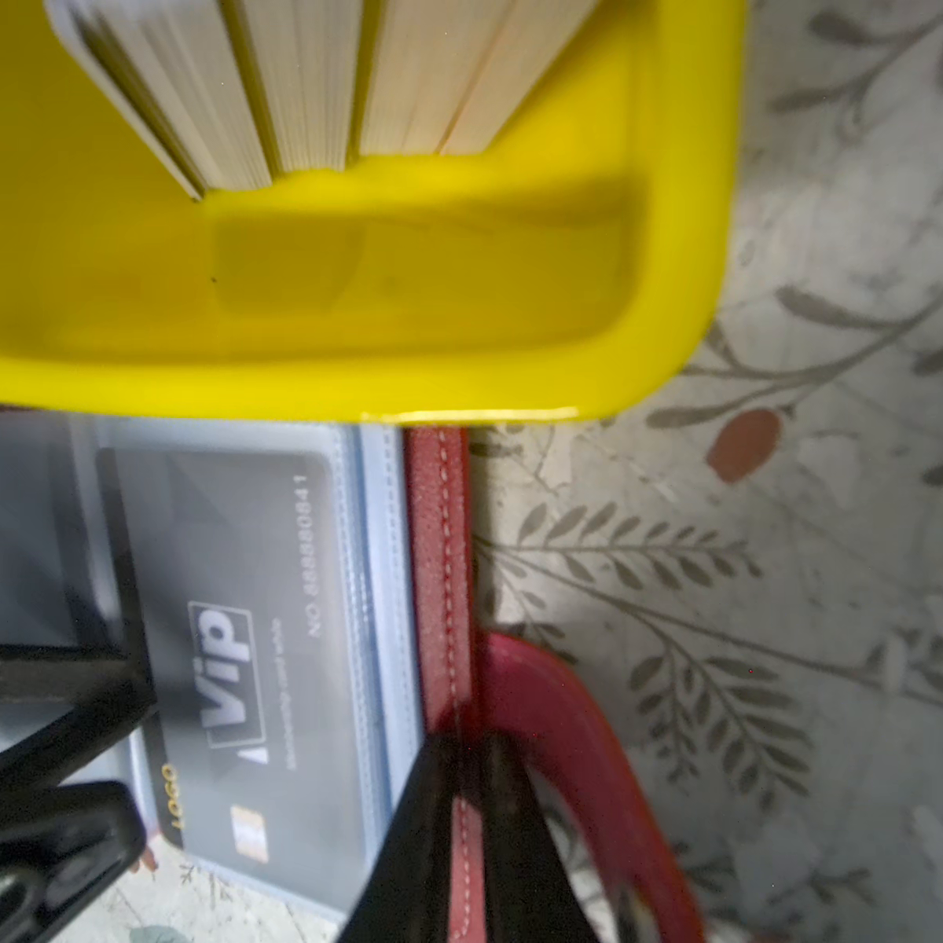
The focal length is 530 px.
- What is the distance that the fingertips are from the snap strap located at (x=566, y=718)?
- 2.2 centimeters
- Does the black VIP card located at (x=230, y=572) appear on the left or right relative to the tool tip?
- left
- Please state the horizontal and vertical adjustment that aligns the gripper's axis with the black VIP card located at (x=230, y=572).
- 4.3 centimeters to the left; 2.7 centimeters up
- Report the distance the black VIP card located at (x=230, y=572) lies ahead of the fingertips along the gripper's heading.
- 1.7 centimeters
